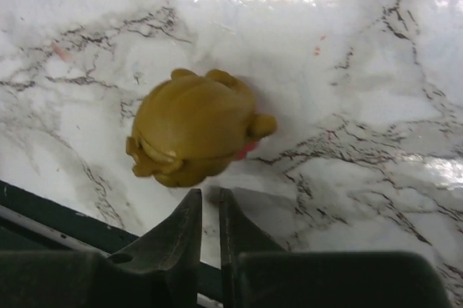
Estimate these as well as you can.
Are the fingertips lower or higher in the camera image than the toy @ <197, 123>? lower
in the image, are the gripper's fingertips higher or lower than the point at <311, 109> lower
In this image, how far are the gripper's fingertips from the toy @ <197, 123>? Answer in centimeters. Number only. 6.0
